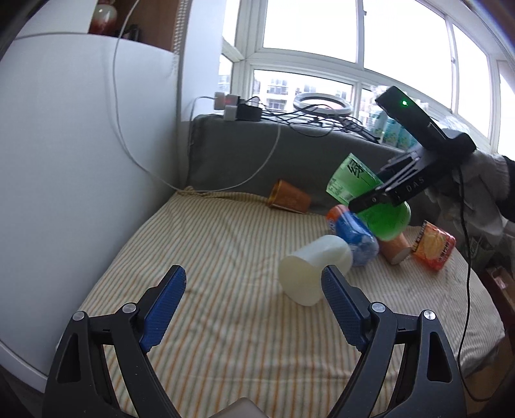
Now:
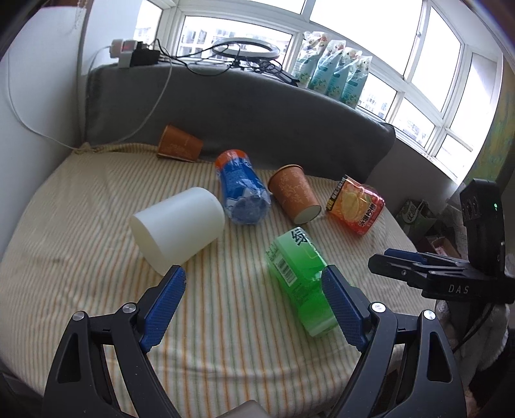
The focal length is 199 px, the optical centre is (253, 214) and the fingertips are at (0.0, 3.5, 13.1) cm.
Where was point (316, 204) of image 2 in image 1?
[408, 247]
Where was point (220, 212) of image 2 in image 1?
[350, 254]
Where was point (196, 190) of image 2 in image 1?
[332, 236]
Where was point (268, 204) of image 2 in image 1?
[377, 249]
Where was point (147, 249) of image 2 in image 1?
[292, 285]
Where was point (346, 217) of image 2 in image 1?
[427, 256]
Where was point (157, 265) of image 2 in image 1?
[302, 298]
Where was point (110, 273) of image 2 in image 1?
[254, 305]
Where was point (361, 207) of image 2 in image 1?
[438, 246]
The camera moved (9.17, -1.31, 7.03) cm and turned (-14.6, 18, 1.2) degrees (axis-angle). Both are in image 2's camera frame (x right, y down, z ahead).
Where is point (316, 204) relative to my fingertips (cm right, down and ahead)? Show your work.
Same point in image 1: (408, 247)
Lens distortion: too large to triangulate
Depth by eye ~ 29.9 cm
Right of the camera ~ 9.7 cm
Down from the camera ~ -1.5 cm
Offset = (right, down, depth) - fingertips = (9.7, -1.5, 29.9) - (0.0, 3.5, 13.1) = (9.7, -5.0, 16.8) cm
Between the fingers? no
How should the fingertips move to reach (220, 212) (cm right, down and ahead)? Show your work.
Same point in image 1: (350, 254)
Lens distortion: too large to triangulate
Depth by eye ~ 23.0 cm
Right of the camera ~ -4.0 cm
Down from the camera ~ -0.2 cm
Offset = (right, down, depth) - fingertips = (-4.0, -0.2, 23.0) - (0.0, 3.5, 13.1) = (-4.0, -3.7, 9.9) cm
Between the fingers? no
